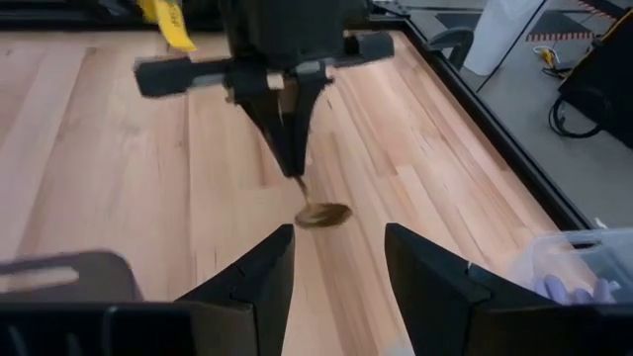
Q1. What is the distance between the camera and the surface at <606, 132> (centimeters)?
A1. 191.4 centimeters

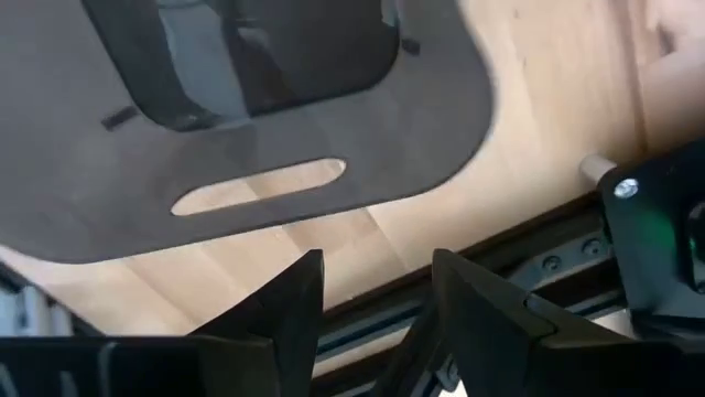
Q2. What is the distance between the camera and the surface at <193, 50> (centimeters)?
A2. 14.6 centimeters

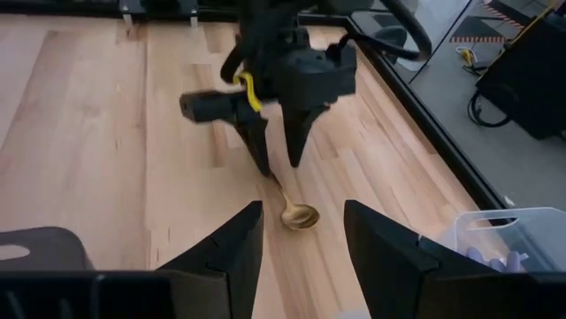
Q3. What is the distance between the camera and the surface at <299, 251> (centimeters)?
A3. 28.2 centimeters

